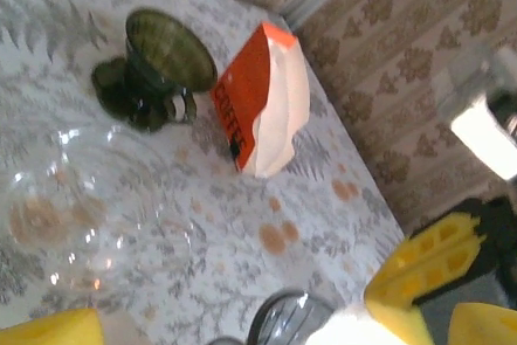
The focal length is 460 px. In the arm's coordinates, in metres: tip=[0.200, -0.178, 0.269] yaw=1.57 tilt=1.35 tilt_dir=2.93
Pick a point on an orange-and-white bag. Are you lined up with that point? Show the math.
Orange-and-white bag: pixel (263, 102)
Spot straight below the gripper: below the picture
Gap right in the picture ≈ 0.143 m
Gap up in the picture ≈ 0.374 m
Picture right, in the arm's axes = (cos(yaw), sin(yaw)) = (cos(1.57), sin(1.57)) = (0.001, 1.000)
Picture up, in the arm's axes = (-sin(yaw), cos(yaw)) = (-1.000, 0.001)
Move = gap right × picture right + gap up × picture up = 0.143 × (0.001, 1.000) + 0.374 × (-1.000, 0.001) = (-0.374, 0.143) m
Target = tip + move = (0.200, -0.178) + (-0.374, 0.143) = (-0.174, -0.035) m
Length of the move = √((-0.374)² + 0.143²) = 0.400 m
Lined up (within 0.02 m)? 0.400 ≥ 0.02, so no
